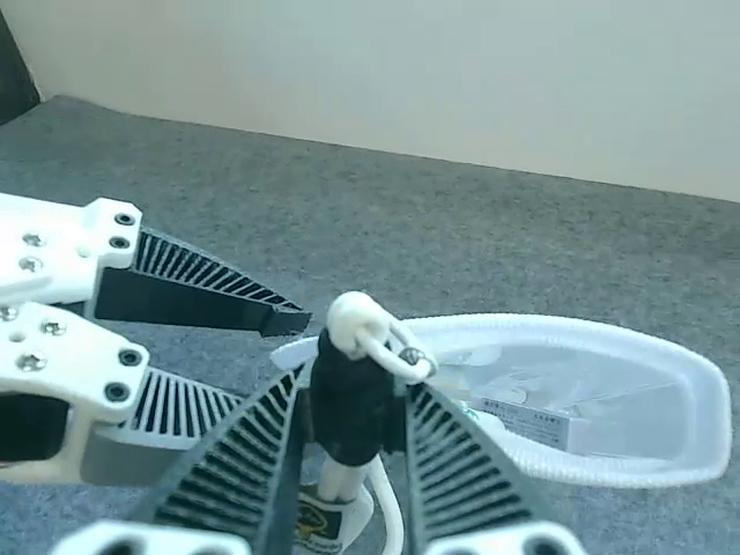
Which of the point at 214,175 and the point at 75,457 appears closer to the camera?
the point at 75,457

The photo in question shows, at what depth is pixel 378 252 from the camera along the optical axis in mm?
458

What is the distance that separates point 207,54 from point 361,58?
184 millimetres

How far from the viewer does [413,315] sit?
15.77 inches

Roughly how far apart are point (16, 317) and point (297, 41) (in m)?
0.485

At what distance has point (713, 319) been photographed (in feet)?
1.279

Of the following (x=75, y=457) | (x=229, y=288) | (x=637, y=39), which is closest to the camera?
(x=75, y=457)

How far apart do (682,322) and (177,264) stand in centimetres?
36.3

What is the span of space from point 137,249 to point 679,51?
18.03 inches

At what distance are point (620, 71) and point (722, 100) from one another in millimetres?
89

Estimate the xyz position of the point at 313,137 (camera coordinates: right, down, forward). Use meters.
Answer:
(-0.081, -0.165, 0.610)

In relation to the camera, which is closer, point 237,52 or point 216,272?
point 216,272

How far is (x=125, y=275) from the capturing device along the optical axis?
0.524 feet

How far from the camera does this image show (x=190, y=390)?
147mm

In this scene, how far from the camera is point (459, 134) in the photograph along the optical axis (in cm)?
54.8

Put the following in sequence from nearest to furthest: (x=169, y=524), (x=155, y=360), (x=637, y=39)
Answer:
(x=169, y=524)
(x=155, y=360)
(x=637, y=39)

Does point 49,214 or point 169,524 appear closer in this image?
point 169,524

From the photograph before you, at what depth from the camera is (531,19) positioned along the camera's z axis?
0.455 meters

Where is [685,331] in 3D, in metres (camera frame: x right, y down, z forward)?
(0.221, 0.039, 0.382)

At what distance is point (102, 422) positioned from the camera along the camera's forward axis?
126 mm

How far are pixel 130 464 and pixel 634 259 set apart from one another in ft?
1.379

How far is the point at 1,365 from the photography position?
0.370ft

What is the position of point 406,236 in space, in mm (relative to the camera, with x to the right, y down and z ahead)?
(21, -38, 474)
